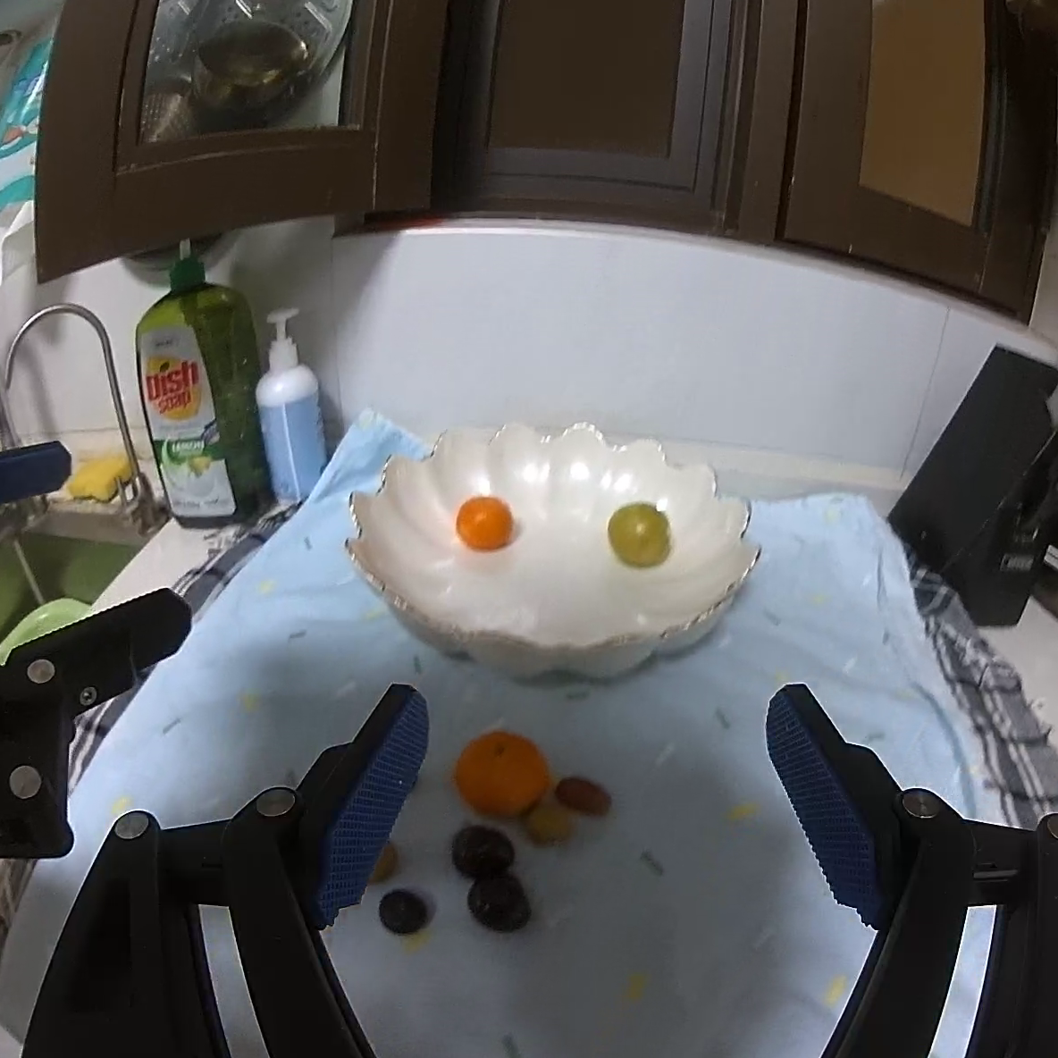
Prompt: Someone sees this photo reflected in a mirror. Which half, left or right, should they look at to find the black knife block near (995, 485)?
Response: left

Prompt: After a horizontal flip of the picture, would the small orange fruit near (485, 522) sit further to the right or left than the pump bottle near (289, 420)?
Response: left

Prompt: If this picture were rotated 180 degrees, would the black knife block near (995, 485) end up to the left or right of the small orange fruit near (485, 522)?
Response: left

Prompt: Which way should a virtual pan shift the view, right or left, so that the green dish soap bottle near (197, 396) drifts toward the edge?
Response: right

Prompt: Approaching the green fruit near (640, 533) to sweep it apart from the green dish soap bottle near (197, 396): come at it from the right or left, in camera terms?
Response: left

